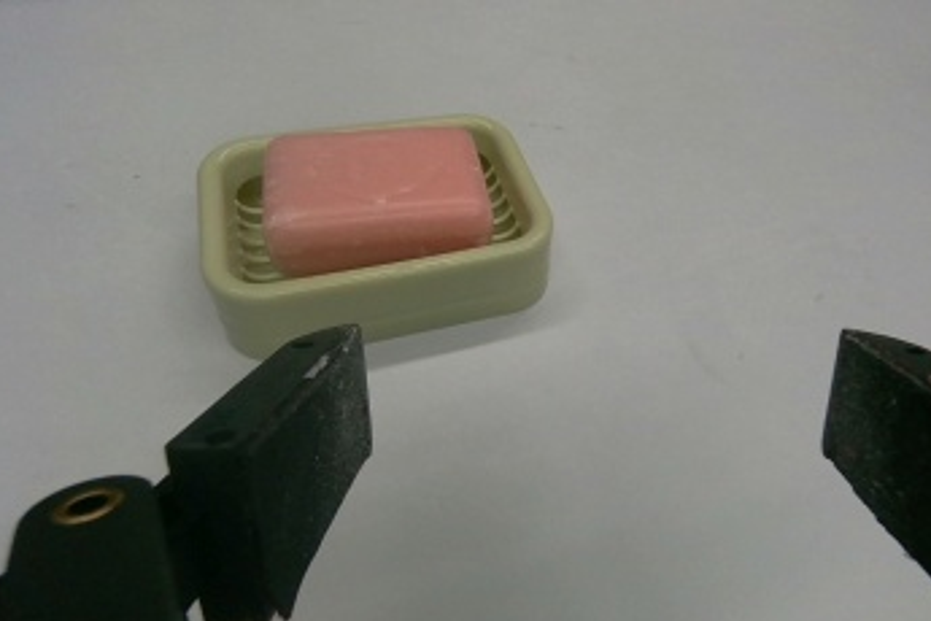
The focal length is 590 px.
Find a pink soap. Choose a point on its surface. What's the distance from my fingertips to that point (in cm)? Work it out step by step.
Where the fingertips would meet: at (589, 363), depth ≈ 11.4 cm
Pink soap: at (373, 195), depth ≈ 19.7 cm
Forward = object depth - fingertip depth = 19.7 - 11.4 = 8.3 cm
Right of the fingertips ≈ -6.6 cm
Down from the fingertips ≈ -5.1 cm
Straight-line distance = sqrt(forward^2 + right^2 + down^2) = sqrt(8.3^2 + (-6.6)^2 + (-5.1)^2) = 11.8 cm
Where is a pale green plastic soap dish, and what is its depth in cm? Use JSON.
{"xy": [403, 298], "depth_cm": 20.5}
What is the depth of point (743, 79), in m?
0.36
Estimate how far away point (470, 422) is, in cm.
20.3
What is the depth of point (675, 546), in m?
0.19
